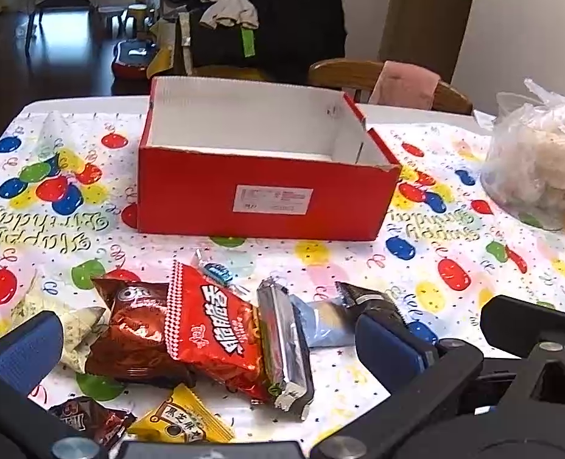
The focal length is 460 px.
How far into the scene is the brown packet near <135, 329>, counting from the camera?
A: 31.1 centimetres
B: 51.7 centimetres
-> A
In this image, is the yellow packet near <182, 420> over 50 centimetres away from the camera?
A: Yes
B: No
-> B
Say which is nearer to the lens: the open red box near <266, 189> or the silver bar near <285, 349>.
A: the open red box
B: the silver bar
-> B
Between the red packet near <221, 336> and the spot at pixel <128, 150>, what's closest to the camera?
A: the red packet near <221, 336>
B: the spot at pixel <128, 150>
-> A
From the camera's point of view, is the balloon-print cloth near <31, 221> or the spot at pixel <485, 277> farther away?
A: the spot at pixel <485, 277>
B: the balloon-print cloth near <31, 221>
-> A
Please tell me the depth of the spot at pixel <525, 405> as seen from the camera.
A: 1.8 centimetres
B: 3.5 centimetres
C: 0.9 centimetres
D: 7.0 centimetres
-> D
